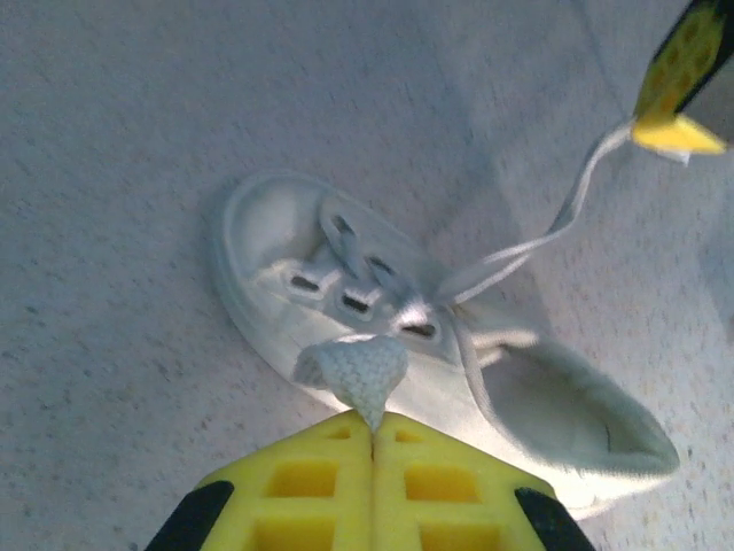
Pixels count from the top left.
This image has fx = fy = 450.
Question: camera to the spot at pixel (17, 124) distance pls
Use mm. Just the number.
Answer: 298

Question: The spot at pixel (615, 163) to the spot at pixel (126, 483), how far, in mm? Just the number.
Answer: 376

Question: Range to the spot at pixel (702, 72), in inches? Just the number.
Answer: 7.5

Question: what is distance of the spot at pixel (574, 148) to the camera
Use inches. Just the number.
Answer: 13.1

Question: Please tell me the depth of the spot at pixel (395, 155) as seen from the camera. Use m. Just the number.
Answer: 0.315

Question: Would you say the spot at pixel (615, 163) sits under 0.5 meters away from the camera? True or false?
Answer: true

